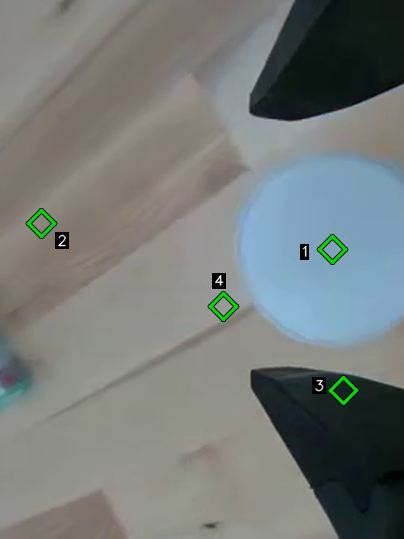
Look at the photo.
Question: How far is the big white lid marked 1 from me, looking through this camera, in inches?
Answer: 4.7 in

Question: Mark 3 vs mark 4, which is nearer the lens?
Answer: mark 3

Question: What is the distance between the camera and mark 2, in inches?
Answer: 9.4 in

